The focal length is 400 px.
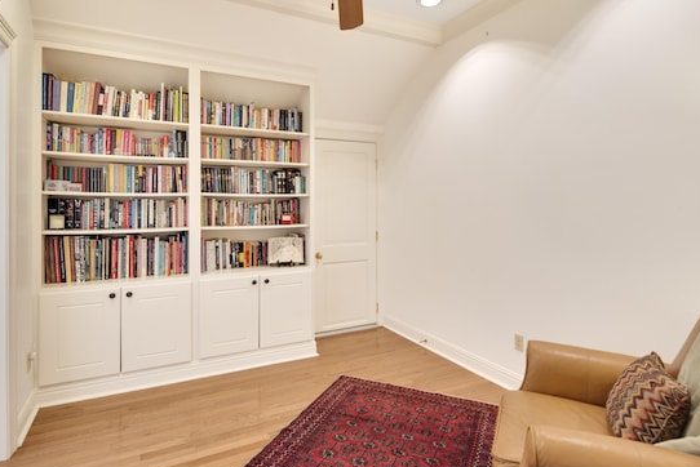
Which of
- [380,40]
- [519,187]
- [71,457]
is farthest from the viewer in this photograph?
[380,40]

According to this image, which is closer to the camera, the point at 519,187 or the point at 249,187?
the point at 519,187

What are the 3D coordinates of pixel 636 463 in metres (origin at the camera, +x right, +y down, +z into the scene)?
(0.75, 0.60, 1.03)

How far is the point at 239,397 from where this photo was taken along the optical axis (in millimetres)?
2695

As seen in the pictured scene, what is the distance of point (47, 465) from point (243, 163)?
225cm

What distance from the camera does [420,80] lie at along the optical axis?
3.74 meters

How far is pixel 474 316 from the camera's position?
3125mm

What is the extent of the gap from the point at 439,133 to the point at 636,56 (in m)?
1.57

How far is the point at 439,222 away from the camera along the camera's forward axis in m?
3.48

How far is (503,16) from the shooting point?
2.84 metres

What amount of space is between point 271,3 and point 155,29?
827mm

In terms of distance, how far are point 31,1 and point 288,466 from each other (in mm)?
3097

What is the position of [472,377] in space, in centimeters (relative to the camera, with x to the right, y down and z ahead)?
(93, 110, 301)

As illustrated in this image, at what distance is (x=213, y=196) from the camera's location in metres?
3.32

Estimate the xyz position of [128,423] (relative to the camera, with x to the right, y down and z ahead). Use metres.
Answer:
(-1.32, 1.14, 2.38)

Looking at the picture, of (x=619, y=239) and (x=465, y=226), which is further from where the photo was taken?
(x=465, y=226)

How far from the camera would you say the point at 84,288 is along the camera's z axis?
2.67 meters

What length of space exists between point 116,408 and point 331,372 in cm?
146

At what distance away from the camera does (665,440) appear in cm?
124

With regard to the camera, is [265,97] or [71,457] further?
[265,97]

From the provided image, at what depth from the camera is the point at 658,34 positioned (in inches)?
77.5

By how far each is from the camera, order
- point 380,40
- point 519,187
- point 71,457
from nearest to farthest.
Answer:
point 71,457 → point 519,187 → point 380,40

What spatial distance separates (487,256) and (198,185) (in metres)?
2.27
